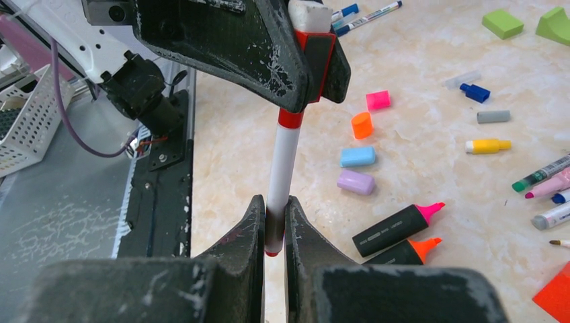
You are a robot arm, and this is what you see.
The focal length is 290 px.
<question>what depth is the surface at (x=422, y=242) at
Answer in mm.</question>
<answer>278 mm</answer>
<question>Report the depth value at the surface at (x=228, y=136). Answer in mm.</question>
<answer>489 mm</answer>
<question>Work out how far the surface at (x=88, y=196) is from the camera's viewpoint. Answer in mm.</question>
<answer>523 mm</answer>
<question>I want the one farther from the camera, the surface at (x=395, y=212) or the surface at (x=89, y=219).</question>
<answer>the surface at (x=89, y=219)</answer>
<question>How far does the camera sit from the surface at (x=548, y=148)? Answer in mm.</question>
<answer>297 mm</answer>
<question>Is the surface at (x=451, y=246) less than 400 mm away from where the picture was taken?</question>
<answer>yes</answer>
